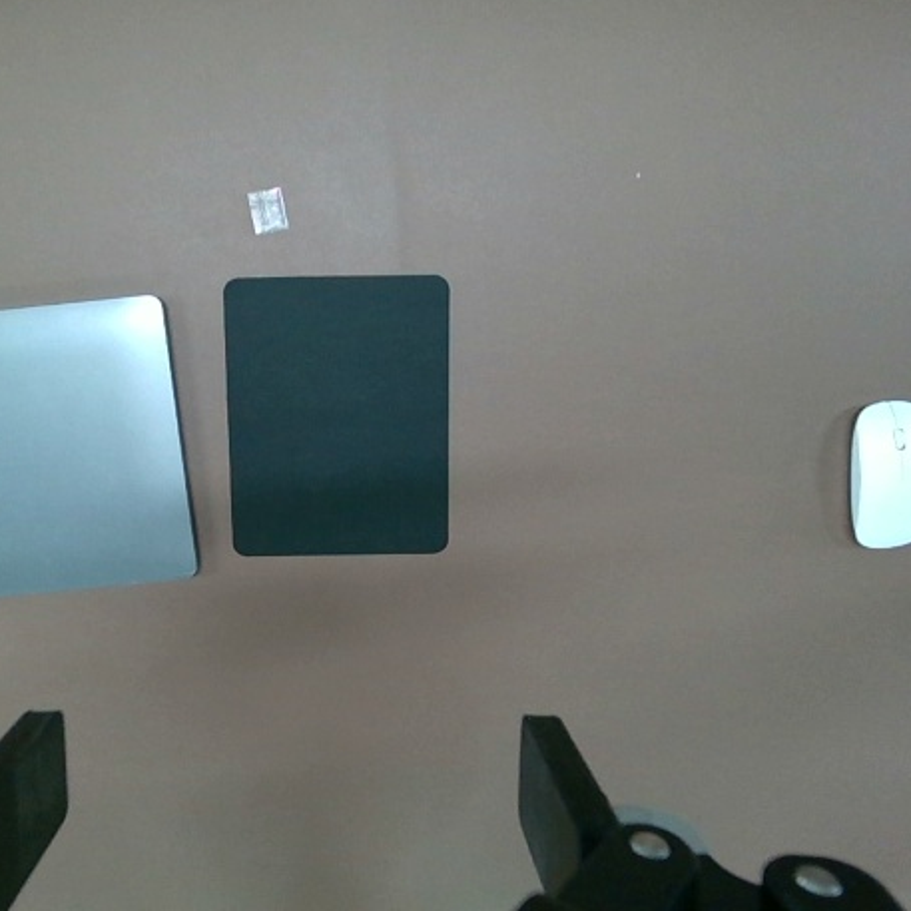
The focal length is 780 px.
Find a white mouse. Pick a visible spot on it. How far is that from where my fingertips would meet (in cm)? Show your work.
Where the fingertips would meet: at (294, 733), depth: about 16.4 cm
White mouse: at (892, 441), depth: about 56.4 cm
Ahead = object depth - fingertip depth = 56.4 - 16.4 = 40.0 cm
Right of the fingertips: about 41.5 cm
Down from the fingertips: about -6.2 cm
Distance = sqrt(ahead^2 + right^2 + down^2) = sqrt(40.0^2 + 41.5^2 + (-6.2)^2) = 58.0 cm
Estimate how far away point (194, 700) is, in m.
0.604
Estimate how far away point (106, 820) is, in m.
0.619
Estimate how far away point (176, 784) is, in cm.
61.5
